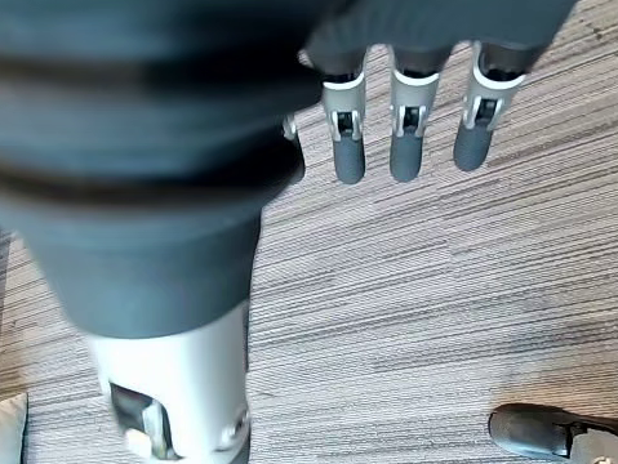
[request] Find the distance between the surface at column 524, row 57 and the surface at column 147, row 200. Use mm.
[reply] roughly 99 millimetres
[request] Need depth of the surface at column 462, row 405 from the camera. Use mm.
[reply] roughly 565 millimetres
[request] What's the 3D distance the surface at column 492, row 329 to the surface at column 292, row 240 in mm?
[reply] roughly 372 millimetres
